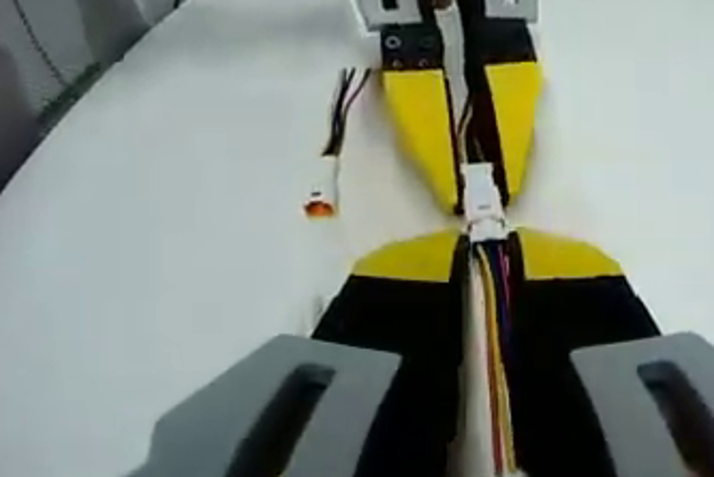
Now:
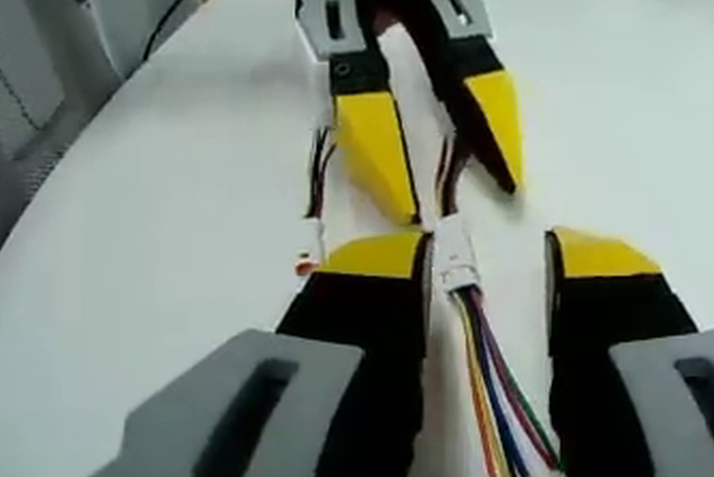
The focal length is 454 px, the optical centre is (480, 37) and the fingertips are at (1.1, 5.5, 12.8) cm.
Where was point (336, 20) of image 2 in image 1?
out of view
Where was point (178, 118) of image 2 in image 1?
[205, 66]
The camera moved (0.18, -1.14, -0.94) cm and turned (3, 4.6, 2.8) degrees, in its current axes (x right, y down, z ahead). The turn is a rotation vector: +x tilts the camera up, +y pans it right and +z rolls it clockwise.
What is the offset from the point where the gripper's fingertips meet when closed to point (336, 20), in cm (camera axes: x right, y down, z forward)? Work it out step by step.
Match in image 1: out of view, so can't triangulate
Depth by eye ≈ 19.9 cm
Right of the camera ≈ -6.5 cm
Down from the camera ≈ -0.8 cm
Offset = (right, down, depth) - fingertips = (-6.5, -0.8, 19.9) - (1.1, 5.5, 12.8) = (-7.6, -6.3, 7.1) cm
Is that point where the fingertips would close? no
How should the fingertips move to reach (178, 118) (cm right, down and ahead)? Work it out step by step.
Match in image 1: (205, 66)
Lens distortion: too large to triangulate
Depth by eye ≈ 24.2 cm
Right of the camera ≈ -19.5 cm
Down from the camera ≈ 5.2 cm
Offset = (right, down, depth) - fingertips = (-19.5, 5.2, 24.2) - (1.1, 5.5, 12.8) = (-20.6, -0.3, 11.4) cm
Is that point where the fingertips would close? no
